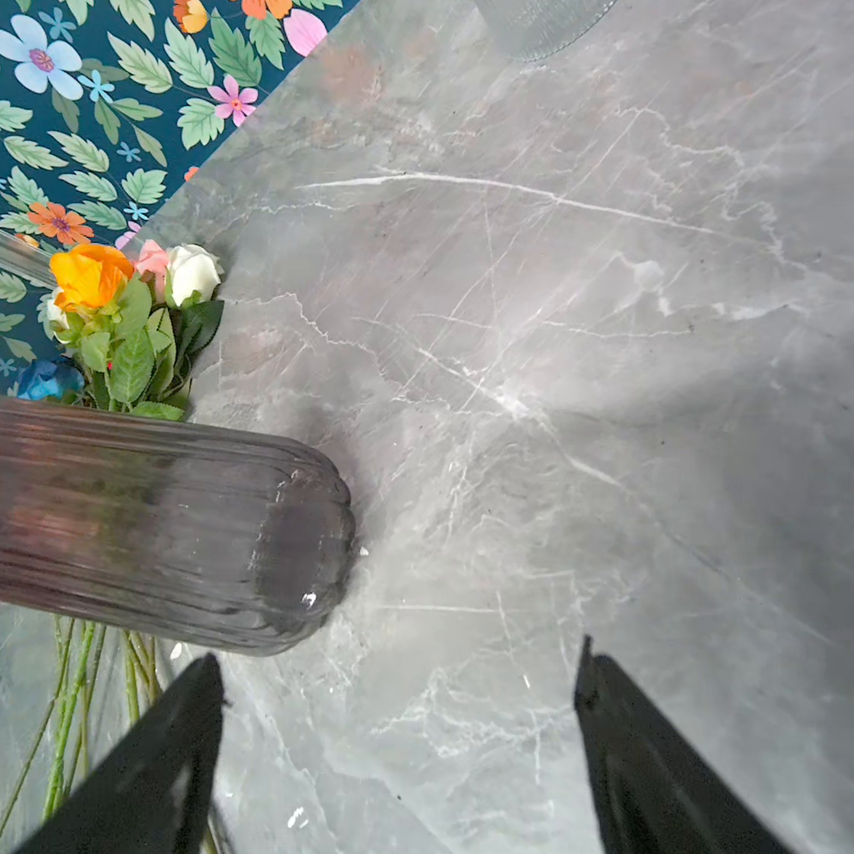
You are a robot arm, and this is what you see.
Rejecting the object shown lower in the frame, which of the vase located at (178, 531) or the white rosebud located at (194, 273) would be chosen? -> the white rosebud
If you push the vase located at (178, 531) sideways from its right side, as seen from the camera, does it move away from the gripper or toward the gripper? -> away from the gripper
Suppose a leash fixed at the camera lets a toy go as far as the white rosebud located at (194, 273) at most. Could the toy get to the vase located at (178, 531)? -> yes
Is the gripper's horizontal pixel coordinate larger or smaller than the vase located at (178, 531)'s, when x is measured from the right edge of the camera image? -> smaller
